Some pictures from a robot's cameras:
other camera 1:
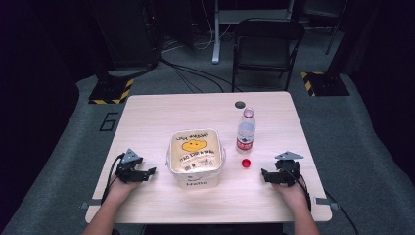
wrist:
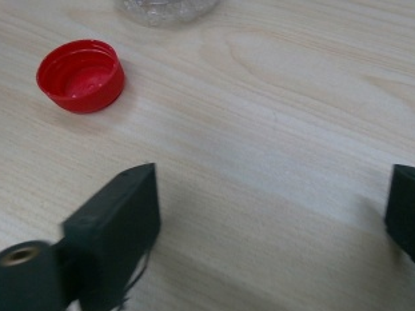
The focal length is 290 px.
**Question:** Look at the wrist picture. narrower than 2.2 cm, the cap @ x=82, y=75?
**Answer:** no

